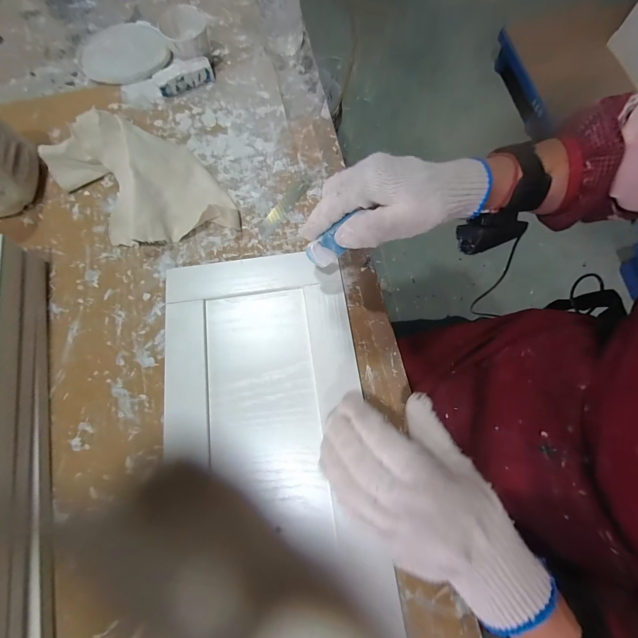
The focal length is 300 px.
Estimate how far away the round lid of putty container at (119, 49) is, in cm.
43.1
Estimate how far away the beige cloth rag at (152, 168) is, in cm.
34.1
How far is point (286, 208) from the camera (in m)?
0.35
